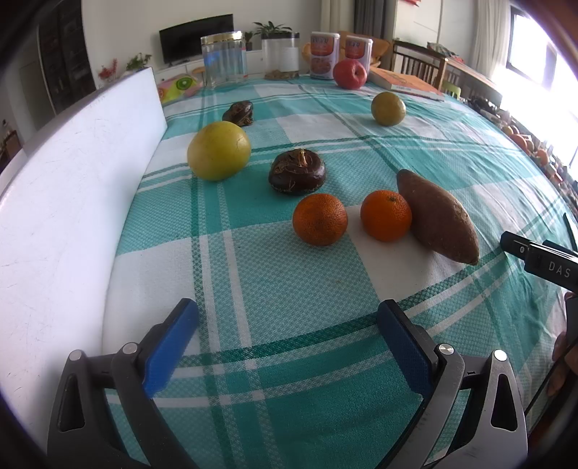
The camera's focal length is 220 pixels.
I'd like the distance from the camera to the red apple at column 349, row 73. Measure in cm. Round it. 33 cm
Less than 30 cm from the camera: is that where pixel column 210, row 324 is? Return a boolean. True
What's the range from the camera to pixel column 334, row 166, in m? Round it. 0.19 m
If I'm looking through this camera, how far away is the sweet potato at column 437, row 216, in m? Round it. 0.12 m
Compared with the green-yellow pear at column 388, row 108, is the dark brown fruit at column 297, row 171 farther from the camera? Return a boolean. False
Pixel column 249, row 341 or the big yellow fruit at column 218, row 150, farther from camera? The big yellow fruit at column 218, row 150
